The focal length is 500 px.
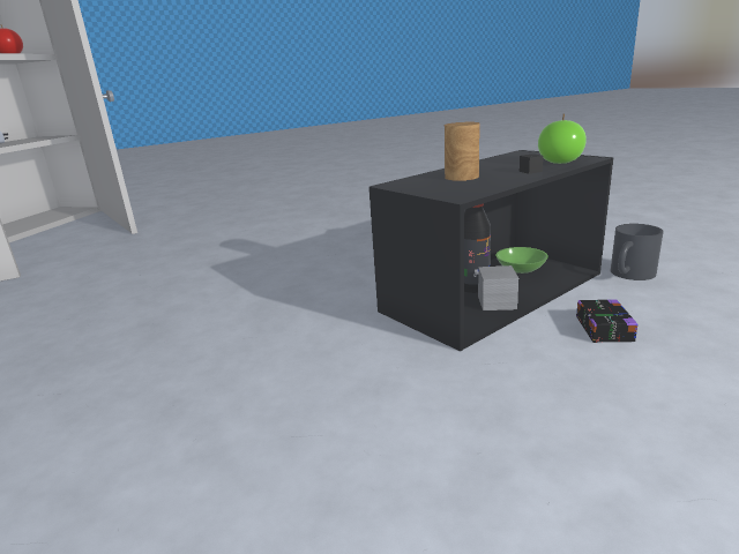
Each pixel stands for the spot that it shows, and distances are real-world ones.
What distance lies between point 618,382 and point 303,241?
2.497 feet

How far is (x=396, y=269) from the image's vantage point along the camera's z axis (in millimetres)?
729

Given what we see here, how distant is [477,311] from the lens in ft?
2.504

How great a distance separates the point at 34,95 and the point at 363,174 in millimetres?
1065

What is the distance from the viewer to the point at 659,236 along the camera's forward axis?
2.680ft

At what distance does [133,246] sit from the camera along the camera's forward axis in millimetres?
1227

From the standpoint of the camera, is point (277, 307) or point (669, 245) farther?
point (669, 245)

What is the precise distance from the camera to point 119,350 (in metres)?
0.742

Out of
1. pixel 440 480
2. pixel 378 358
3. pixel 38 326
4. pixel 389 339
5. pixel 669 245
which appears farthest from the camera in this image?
pixel 669 245

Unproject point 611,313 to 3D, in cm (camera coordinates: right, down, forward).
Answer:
(33.1, 5.0, 68.4)

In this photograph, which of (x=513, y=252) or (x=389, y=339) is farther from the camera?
(x=513, y=252)

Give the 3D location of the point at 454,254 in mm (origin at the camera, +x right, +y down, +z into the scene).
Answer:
(107, -28, 628)

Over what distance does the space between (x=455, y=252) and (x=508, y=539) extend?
0.329m

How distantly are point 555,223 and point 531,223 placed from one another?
5.1cm

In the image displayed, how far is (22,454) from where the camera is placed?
0.542m

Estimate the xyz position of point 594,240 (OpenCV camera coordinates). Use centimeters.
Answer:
(38.6, -6.3, 85.9)

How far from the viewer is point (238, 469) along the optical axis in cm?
49.8

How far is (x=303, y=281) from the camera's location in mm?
943

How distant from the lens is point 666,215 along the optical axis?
116.1 centimetres

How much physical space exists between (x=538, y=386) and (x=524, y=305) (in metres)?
0.203

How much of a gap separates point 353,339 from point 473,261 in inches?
9.34

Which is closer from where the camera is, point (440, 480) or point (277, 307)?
point (440, 480)

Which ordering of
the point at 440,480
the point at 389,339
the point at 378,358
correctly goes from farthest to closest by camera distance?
1. the point at 389,339
2. the point at 378,358
3. the point at 440,480
